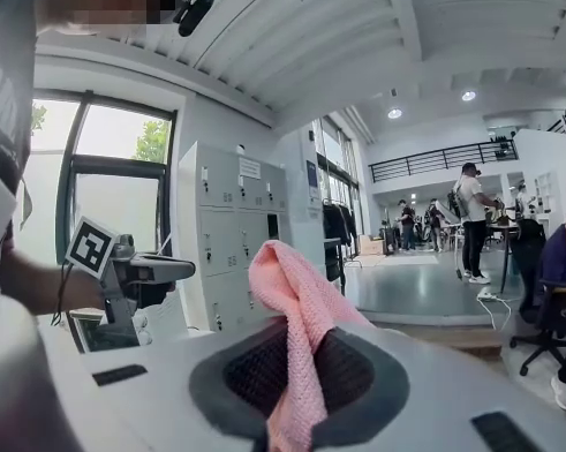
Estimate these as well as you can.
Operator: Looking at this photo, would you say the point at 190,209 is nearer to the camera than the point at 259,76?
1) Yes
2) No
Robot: 1
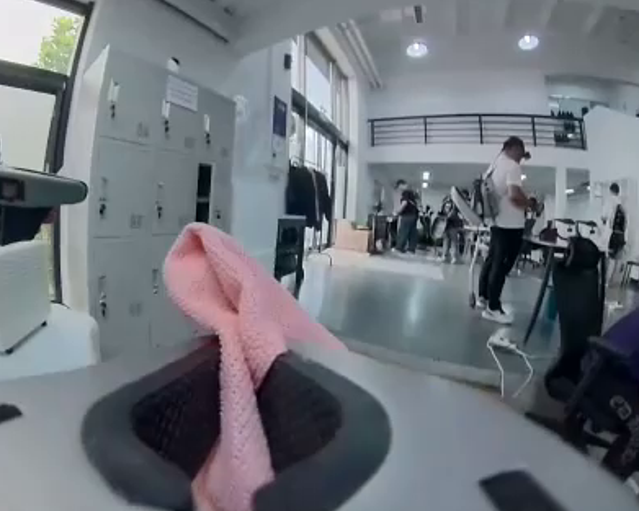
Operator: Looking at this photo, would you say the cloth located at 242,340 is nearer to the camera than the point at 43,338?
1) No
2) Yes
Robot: 2
